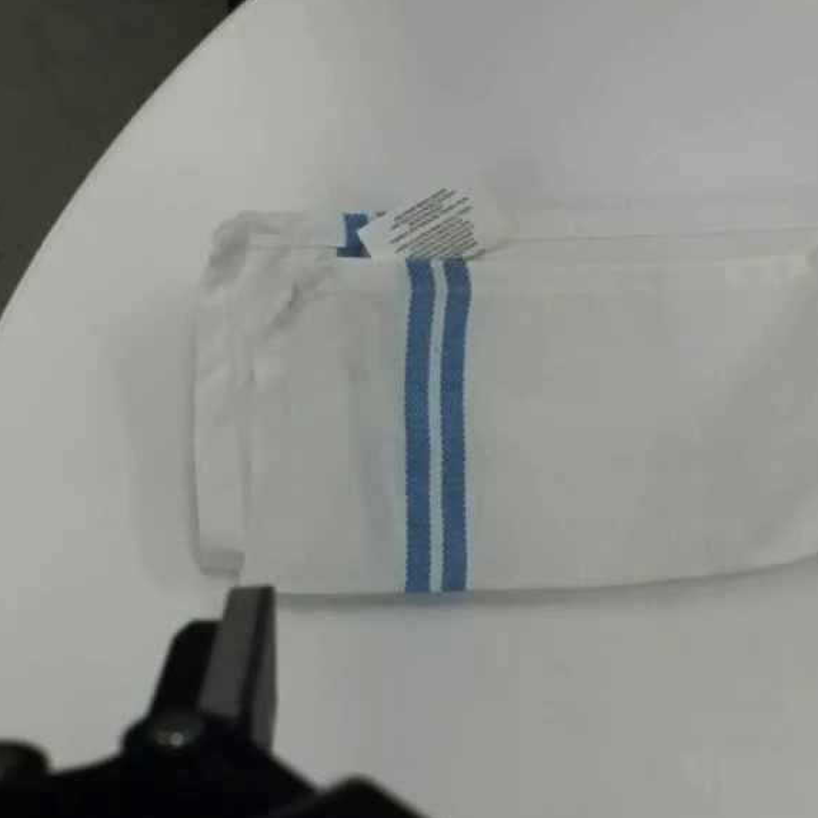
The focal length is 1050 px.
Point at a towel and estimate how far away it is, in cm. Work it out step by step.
Pixel: (630, 421)
Opposite edges: (606, 205), (620, 586)
Apparent size = sqrt((620 - 606)^2 + (586 - 205)^2) = 381 px
True size: about 15.8 cm
Depth = focal length * true size / apparent size = 1050 * 15.8 / 381 = 43.5 cm
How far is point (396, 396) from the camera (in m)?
0.429
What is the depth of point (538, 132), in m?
0.428
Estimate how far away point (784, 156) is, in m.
0.436
